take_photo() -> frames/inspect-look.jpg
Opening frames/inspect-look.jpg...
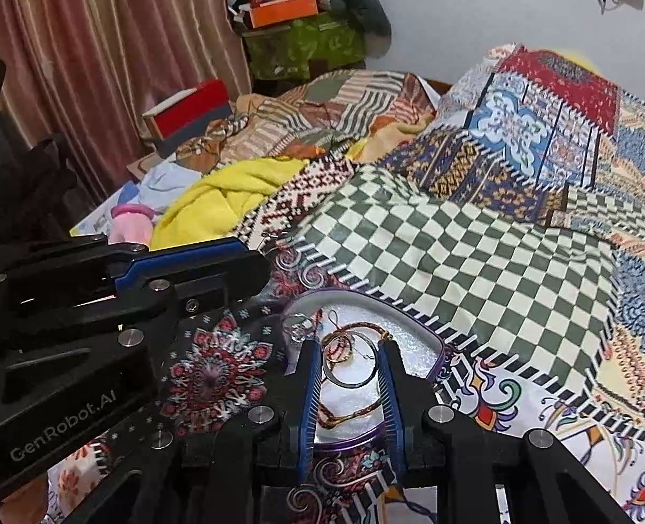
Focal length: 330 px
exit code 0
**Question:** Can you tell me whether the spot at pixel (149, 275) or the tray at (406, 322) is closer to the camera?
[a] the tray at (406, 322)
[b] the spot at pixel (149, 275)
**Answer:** b

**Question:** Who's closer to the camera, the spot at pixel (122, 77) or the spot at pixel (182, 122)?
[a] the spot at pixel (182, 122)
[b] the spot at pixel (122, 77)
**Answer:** a

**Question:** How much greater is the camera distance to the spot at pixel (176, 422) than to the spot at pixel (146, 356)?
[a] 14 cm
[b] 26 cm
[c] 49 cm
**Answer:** a

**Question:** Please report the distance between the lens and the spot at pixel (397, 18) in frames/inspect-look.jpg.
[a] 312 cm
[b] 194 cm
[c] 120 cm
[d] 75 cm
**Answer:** c

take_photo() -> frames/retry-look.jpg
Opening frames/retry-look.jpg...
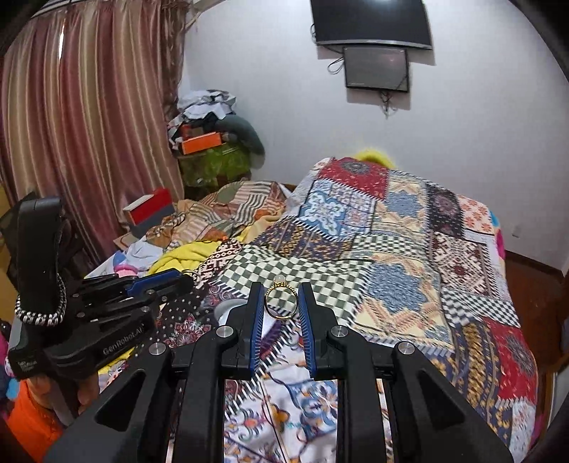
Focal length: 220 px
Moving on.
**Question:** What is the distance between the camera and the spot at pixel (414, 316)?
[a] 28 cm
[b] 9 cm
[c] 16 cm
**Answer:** a

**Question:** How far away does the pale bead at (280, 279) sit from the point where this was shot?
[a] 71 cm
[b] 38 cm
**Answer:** b

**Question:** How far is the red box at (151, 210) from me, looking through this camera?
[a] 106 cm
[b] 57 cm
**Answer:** a

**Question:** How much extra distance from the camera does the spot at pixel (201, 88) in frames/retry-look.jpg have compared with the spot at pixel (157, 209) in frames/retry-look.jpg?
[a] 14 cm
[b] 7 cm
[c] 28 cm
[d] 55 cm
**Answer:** d

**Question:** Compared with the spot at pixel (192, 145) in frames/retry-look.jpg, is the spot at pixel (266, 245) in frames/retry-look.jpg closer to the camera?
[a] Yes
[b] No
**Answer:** a

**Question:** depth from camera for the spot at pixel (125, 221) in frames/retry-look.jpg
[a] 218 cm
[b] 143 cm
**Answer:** b

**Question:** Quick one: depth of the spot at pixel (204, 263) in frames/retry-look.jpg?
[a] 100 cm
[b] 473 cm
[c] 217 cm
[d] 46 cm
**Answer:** d

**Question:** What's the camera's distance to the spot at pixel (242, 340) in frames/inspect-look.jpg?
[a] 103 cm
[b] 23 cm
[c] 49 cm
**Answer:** b

